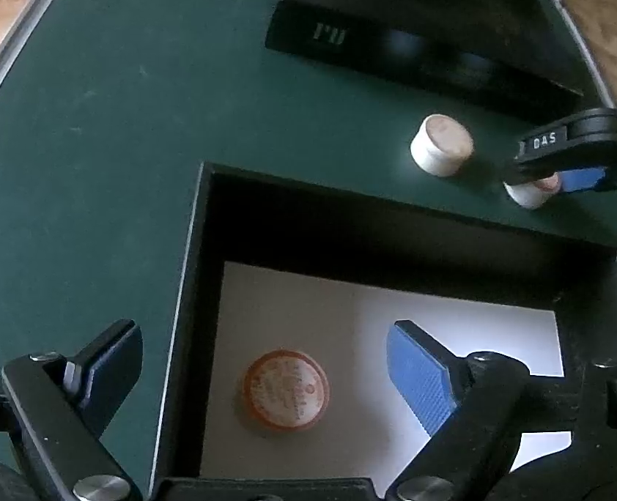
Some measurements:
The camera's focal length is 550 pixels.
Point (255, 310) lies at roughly 281 mm from the camera.
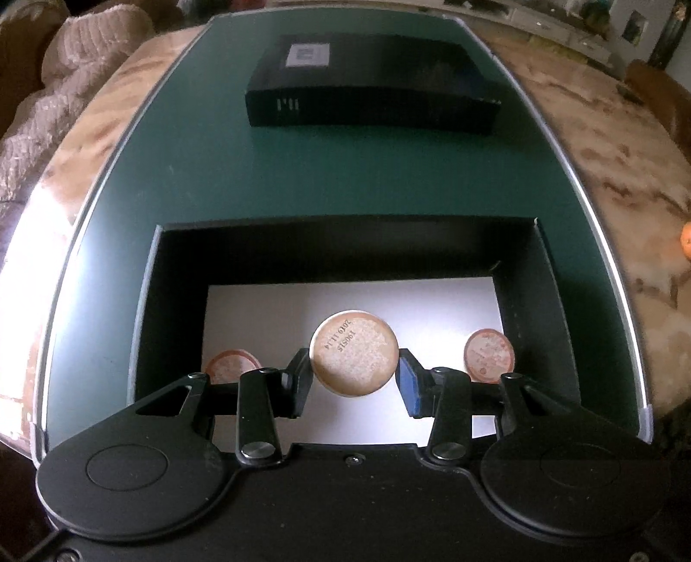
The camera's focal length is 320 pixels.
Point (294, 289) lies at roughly 229 mm from the camera.
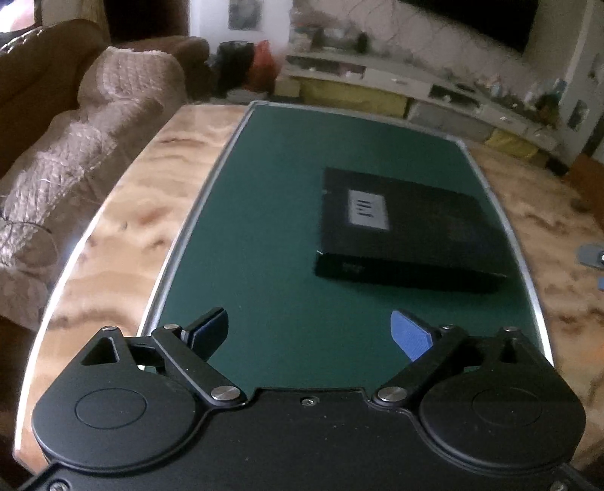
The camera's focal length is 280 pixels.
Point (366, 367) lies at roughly 280 mm from the camera.
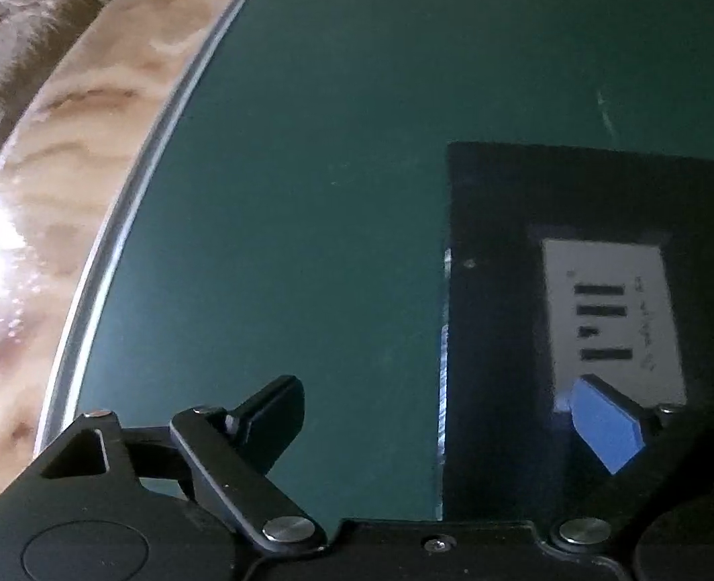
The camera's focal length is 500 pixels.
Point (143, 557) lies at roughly 56 mm from the camera.
